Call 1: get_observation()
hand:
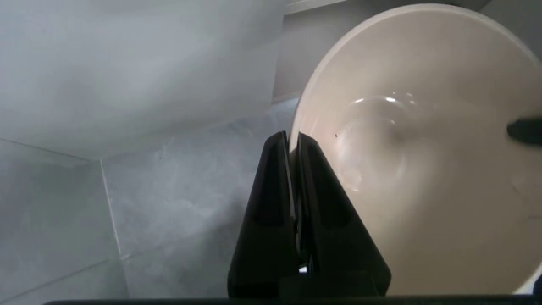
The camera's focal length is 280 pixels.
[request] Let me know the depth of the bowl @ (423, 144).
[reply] around 177 millimeters
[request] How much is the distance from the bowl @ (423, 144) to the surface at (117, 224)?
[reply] around 686 millimeters
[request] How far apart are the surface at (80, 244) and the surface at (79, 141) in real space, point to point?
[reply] around 207 millimeters
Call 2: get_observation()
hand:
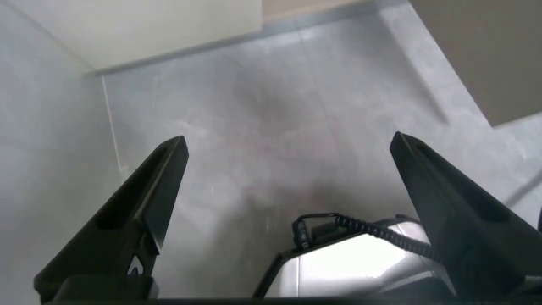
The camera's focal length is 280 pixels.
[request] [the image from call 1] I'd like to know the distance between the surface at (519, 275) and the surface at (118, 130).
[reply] around 522 millimeters
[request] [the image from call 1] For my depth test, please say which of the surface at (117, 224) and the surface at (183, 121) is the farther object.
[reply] the surface at (117, 224)
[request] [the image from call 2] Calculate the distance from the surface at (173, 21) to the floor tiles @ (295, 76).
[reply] around 341 millimeters
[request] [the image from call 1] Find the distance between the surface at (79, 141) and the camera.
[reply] around 464 millimeters
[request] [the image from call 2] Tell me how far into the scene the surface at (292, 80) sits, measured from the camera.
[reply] around 755 millimeters
